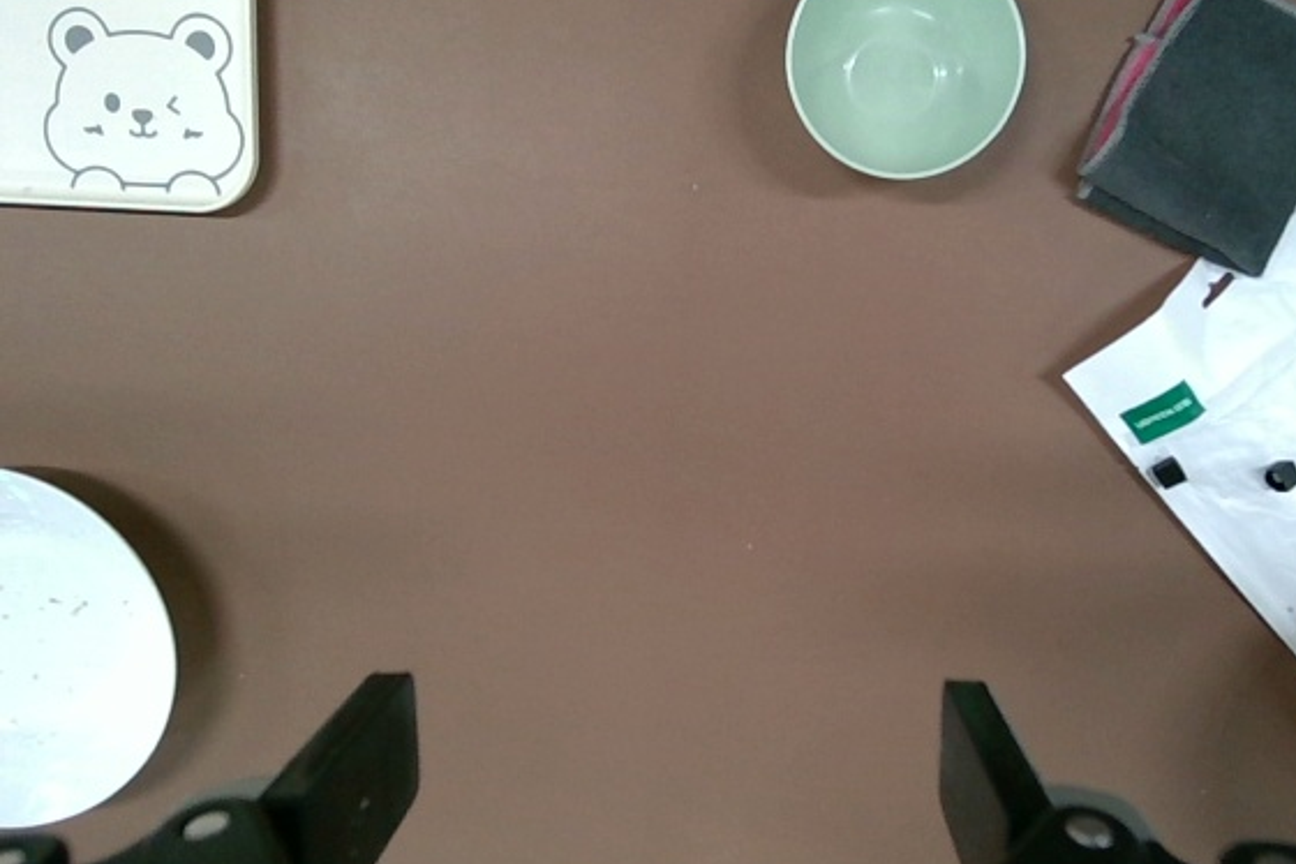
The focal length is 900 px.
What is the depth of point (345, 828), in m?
0.12
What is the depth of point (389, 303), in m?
0.53
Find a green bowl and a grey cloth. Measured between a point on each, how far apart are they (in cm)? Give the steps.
Green bowl: at (906, 47), depth ≈ 48.9 cm
Grey cloth: at (1209, 158), depth ≈ 48.8 cm
Difference across the image ≈ 17.7 cm
Depth difference = 48.9 − 48.8 = 0.1 cm
Straight-line distance = √(difference across the image² + depth difference²) = √(17.7² + 0.1²) = 17.7 cm
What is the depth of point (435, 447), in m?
0.54
